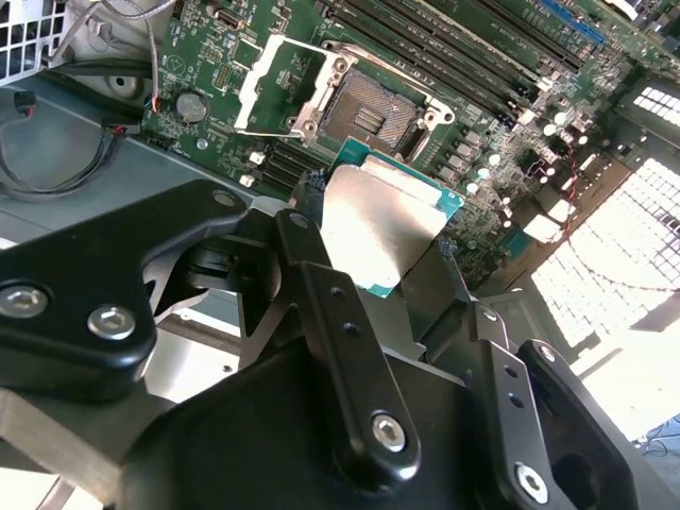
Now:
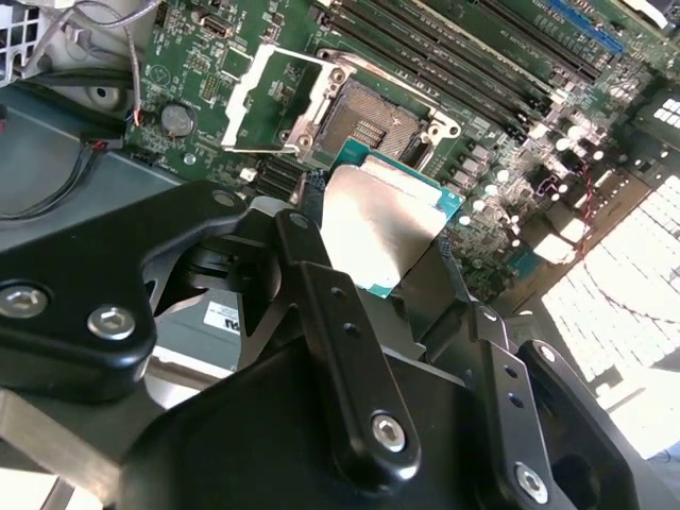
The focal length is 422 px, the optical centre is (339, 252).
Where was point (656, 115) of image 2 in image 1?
[635, 102]
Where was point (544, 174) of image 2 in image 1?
[533, 158]
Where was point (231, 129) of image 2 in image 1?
[243, 113]
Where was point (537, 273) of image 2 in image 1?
[527, 252]
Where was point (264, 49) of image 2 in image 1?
[273, 39]
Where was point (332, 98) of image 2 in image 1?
[335, 86]
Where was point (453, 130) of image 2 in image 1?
[447, 116]
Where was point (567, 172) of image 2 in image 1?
[555, 157]
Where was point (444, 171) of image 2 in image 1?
[440, 156]
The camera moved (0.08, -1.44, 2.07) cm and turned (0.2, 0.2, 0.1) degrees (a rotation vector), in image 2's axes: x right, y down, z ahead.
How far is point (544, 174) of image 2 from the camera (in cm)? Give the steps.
Same point in image 1: (533, 158)
Lens distortion: small
Without the rotation = (533, 158) rotated by (-0.2, -0.2, -0.1) degrees = (531, 159)
Shift in y = 159 − 174 = -15 px
Pixels from centre = 159 − 252 = -93 px
Depth = (focal length × move down − pixels from centre × move ahead) ÷ shift = (422 × (-1.44) − (-93) × 2.07) ÷ (-15) = (-607.68 − (-192.51)) ÷ (-15) = -415.17 ÷ (-15) = 27.7 cm
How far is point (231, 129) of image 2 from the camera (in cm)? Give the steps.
Same point in image 1: (243, 113)
Lens distortion: small
Without the rotation = (243, 113) rotated by (-0.2, -0.2, -0.1) degrees = (241, 115)
Shift in y = 115 − 129 = -14 px
Pixels from centre = 115 − 252 = -137 px
Depth = (focal length × move down − pixels from centre × move ahead) ÷ shift = (422 × (-1.44) − (-137) × 2.07) ÷ (-14) = (-607.68 − (-283.59)) ÷ (-14) = -324.09 ÷ (-14) = 23.1 cm
